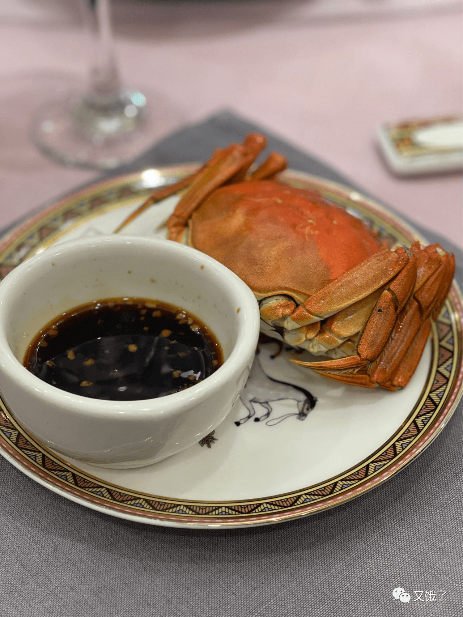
Of the two, the orange crab shell at pixel (280, 236) and the wine glass base at pixel (94, 130), which is closest to the camera? Reply in plain English.
The orange crab shell is nearer.
Length of the orange crab shell at pixel (280, 236) (longest side)? Reply in plain English.
It measures roughly 6.6cm.
What's the camera's distance to the dark dipping sauce at pixel (124, 350)? Reply in plain English.
It's about 29.9cm away.
